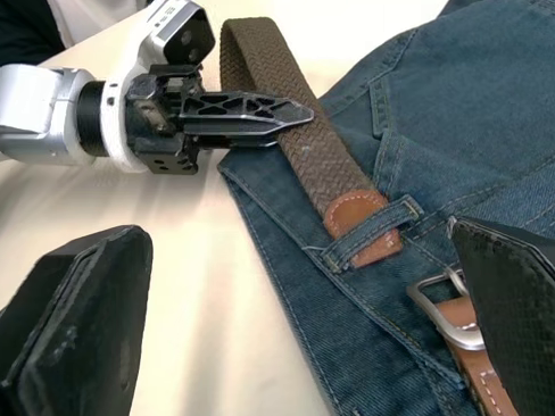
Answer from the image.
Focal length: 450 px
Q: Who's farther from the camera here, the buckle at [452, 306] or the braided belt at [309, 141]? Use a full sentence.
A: As for the buckle at [452, 306] and the braided belt at [309, 141], the farther away is the braided belt.
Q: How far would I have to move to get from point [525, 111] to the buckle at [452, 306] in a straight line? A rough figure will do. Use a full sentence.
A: The 3D distance between point [525, 111] and the buckle at [452, 306] comes to 131 mm.
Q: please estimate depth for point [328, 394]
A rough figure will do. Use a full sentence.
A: Judging by eye, point [328, 394] is 175 mm from the camera.
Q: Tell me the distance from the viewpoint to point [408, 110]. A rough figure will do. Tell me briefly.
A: Point [408, 110] lies at roughly 266 mm from the camera.
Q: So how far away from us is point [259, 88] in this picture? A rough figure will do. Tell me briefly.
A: Point [259, 88] appears at a camera distance of 265 mm.
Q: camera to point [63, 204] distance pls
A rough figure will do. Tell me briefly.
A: From the lens, point [63, 204] is about 336 mm away.
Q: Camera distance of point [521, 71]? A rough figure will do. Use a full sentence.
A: The estimated depth of point [521, 71] from the camera is 258 mm.
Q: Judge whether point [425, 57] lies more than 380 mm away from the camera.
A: No
